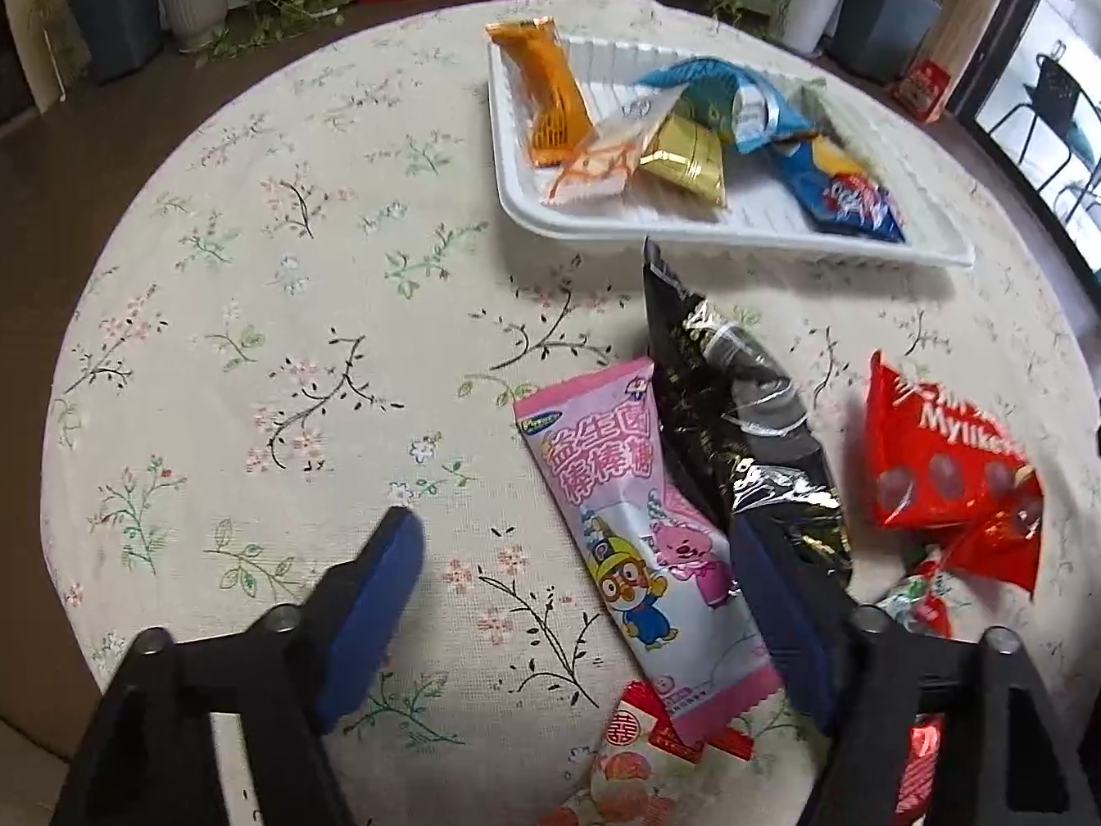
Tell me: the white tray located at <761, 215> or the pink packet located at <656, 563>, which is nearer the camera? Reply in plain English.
The pink packet is closer to the camera.

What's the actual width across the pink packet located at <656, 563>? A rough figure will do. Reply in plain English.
I'd put it at 0.04 meters.

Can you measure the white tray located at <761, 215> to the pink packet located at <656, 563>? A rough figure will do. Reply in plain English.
Looks like 0.19 meters.

